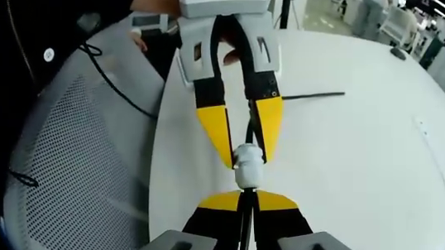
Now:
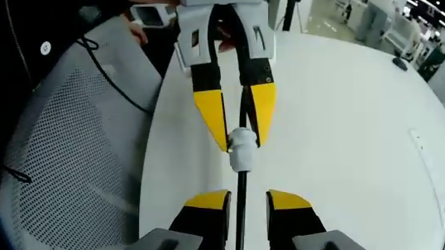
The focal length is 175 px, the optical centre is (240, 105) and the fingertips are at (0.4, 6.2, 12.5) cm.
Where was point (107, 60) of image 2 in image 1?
[110, 67]
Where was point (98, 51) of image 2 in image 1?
[100, 57]
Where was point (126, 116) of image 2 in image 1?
[131, 121]
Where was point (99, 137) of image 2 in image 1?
[104, 142]
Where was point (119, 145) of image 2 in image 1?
[124, 149]
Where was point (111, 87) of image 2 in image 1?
[114, 92]
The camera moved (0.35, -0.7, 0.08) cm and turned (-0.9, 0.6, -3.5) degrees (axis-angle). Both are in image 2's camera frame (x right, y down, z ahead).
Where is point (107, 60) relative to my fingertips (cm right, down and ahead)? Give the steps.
Same point in image 1: (110, 67)
Lens distortion: too large to triangulate
Depth by eye ≈ 20.4 cm
Right of the camera ≈ -20.2 cm
Down from the camera ≈ -6.8 cm
From the fingertips = (right, down, depth) - fingertips = (-20.2, -6.8, 20.4) - (0.4, 6.2, 12.5) = (-20.6, -13.0, 7.9) cm
Is that point where the fingertips would close? no
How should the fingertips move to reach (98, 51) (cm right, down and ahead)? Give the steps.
Same point in image 1: (100, 57)
Lens distortion: too large to triangulate
Depth by eye ≈ 18.4 cm
Right of the camera ≈ -20.9 cm
Down from the camera ≈ -7.9 cm
From the fingertips = (right, down, depth) - fingertips = (-20.9, -7.9, 18.4) - (0.4, 6.2, 12.5) = (-21.3, -14.1, 5.9) cm
Is that point where the fingertips would close? no
